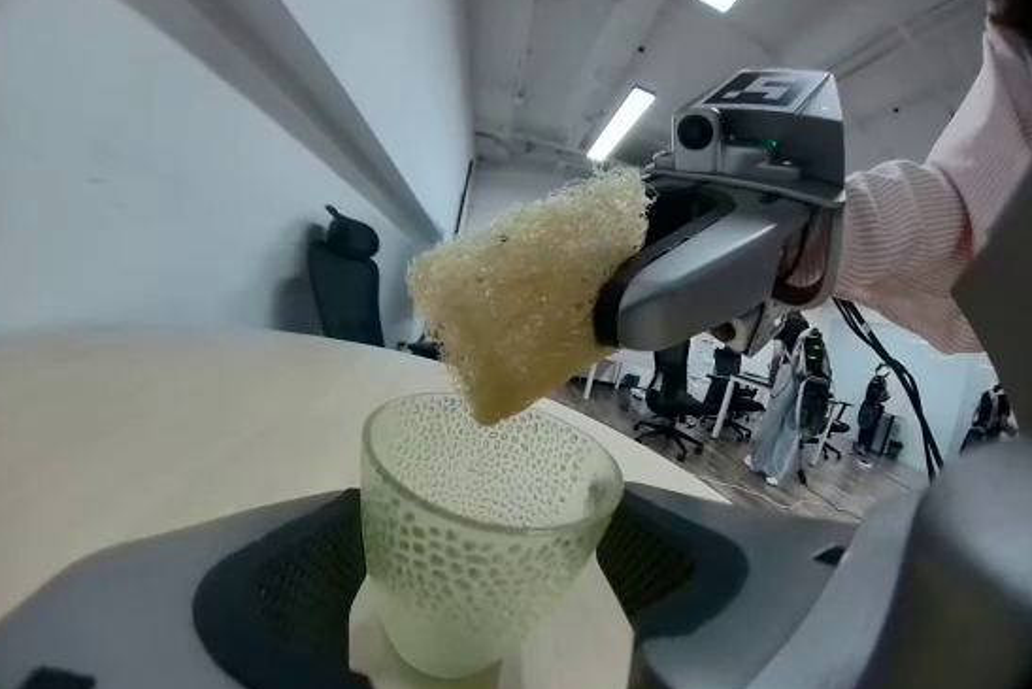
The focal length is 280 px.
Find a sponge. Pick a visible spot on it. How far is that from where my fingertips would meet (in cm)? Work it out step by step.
Where the fingertips would meet: at (503, 479), depth ≈ 11.0 cm
Sponge: at (504, 295), depth ≈ 6.9 cm
Forward = object depth - fingertip depth = 6.9 - 11.0 = -4.1 cm
Right of the fingertips ≈ -0.3 cm
Down from the fingertips ≈ -6.6 cm
Total distance = √(forward² + right² + down²) = √((-4.1)² + (-0.3)² + (-6.6)²) = 7.8 cm
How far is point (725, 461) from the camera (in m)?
1.987
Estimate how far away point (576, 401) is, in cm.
323.0
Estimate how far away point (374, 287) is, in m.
1.290
